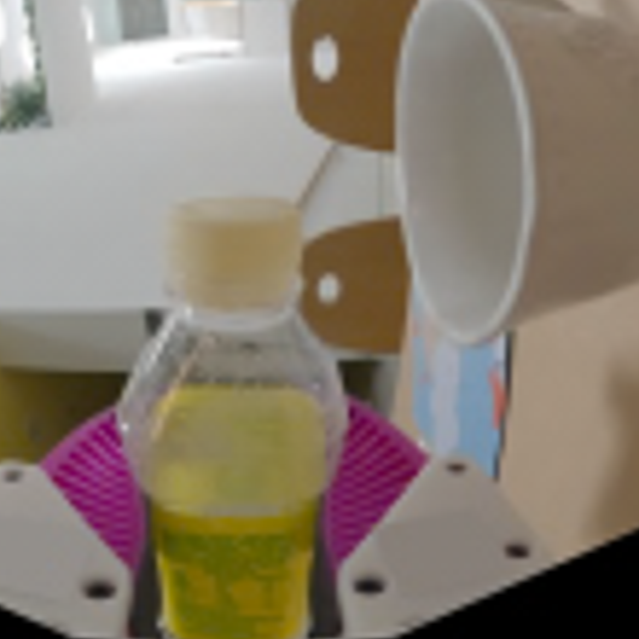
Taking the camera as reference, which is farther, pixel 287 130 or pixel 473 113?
pixel 287 130

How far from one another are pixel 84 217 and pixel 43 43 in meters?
4.25

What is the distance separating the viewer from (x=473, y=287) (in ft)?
0.48

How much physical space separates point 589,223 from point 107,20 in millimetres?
9667

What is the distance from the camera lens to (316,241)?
111.1cm

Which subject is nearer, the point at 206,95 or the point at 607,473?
the point at 607,473

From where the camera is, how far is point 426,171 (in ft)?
0.56

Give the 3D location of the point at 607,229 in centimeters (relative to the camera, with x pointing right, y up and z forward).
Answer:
(6.6, 1.6, 10.0)

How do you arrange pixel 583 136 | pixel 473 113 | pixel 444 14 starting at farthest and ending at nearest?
pixel 473 113
pixel 444 14
pixel 583 136

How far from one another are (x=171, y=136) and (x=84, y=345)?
3484mm

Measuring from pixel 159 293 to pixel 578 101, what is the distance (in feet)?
12.26

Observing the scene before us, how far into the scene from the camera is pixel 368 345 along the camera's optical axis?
49.05 inches

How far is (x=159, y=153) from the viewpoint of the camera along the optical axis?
18.235 feet

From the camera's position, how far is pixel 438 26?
0.13m

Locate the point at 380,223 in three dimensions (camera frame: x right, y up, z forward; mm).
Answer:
(131, 197, 1059)

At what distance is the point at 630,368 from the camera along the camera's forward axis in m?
0.18

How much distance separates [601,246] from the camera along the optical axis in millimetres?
103

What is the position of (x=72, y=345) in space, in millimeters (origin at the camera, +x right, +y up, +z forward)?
(-1852, -271, 3582)

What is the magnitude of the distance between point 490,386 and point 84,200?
16.968 feet

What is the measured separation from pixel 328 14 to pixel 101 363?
3509 millimetres

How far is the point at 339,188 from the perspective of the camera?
4.79 metres

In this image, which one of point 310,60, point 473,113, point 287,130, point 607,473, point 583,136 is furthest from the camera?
point 287,130

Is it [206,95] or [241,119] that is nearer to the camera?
[241,119]
